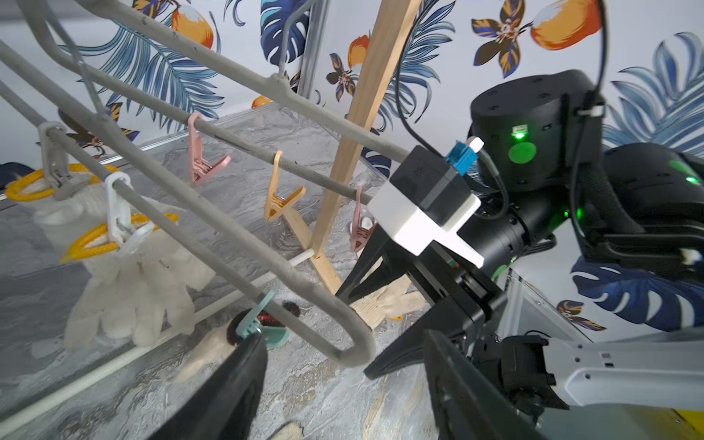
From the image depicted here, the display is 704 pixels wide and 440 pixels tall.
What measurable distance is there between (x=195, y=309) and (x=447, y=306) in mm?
372

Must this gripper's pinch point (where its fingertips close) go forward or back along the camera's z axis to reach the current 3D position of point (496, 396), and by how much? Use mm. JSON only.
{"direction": "back", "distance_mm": 32}

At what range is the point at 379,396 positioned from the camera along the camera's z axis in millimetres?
394

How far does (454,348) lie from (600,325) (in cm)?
80.6

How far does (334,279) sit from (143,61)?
0.503 meters

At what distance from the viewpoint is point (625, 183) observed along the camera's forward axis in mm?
174

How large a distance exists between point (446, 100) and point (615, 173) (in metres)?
0.441

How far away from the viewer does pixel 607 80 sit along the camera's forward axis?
0.397m

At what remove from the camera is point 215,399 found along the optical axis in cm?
6.4

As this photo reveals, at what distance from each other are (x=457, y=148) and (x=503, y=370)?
411 mm

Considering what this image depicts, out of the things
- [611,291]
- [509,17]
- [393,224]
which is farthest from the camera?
[611,291]

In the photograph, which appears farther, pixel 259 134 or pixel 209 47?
pixel 259 134

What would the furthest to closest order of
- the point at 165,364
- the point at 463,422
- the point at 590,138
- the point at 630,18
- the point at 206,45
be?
the point at 206,45 → the point at 630,18 → the point at 165,364 → the point at 590,138 → the point at 463,422

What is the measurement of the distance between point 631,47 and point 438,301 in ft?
1.605

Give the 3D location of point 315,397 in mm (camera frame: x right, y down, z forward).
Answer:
(-47, 264, 365)

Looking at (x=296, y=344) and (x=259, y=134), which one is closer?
(x=296, y=344)

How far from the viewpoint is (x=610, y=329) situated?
1.925 feet

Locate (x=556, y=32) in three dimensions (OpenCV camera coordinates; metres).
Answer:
(0.348, -0.272, 0.406)

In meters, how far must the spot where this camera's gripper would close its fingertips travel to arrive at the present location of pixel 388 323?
0.409

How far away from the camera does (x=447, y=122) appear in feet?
1.919

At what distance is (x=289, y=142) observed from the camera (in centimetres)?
65.2

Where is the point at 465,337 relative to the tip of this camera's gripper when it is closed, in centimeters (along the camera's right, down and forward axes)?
(8.3, 3.5, 7.7)

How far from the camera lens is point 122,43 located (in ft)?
1.306

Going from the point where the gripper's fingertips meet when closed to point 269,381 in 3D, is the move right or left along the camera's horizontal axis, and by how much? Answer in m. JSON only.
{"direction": "left", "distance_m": 0.113}

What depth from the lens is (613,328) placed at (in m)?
0.580

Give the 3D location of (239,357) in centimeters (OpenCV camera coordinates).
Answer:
(-3.4, 4.5, 7.9)

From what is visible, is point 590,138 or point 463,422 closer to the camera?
point 463,422
